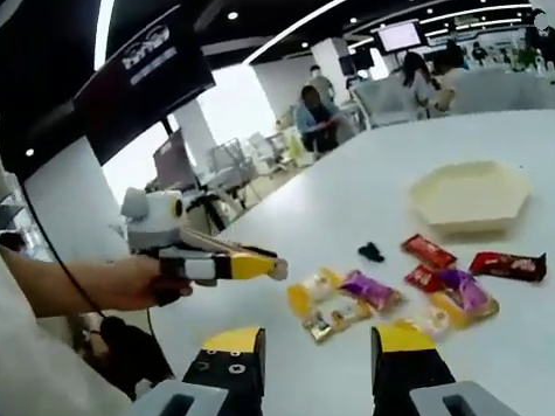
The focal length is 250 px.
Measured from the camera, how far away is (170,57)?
0.66 meters

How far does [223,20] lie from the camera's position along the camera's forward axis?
10.096ft

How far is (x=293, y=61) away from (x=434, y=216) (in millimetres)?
6201

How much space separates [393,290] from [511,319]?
0.452 ft

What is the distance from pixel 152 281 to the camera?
10.23 inches

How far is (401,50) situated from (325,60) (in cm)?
350.5

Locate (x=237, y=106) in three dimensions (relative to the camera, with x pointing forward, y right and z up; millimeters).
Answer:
(4704, -858, 2033)

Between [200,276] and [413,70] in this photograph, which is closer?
[200,276]

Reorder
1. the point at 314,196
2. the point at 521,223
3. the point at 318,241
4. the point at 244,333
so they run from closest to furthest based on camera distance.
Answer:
the point at 244,333, the point at 521,223, the point at 318,241, the point at 314,196

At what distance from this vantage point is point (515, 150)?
1.168 feet

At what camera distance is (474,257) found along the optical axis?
0.723 feet

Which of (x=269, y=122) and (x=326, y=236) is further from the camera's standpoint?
(x=269, y=122)

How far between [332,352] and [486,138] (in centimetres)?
66.7

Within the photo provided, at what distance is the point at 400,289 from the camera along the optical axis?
0.25 meters

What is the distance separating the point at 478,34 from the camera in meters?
3.09

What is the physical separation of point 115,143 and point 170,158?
0.25 m

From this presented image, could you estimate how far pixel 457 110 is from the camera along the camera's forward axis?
1.44 metres

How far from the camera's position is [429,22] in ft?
12.39

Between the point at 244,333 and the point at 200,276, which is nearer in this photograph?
the point at 244,333

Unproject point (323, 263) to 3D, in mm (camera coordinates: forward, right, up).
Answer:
(370, 69, -86)

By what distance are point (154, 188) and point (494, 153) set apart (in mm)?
2866

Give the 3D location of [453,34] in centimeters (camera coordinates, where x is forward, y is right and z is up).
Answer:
(355.9, 382.0, 414.7)

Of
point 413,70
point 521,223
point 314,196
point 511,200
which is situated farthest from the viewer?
point 413,70
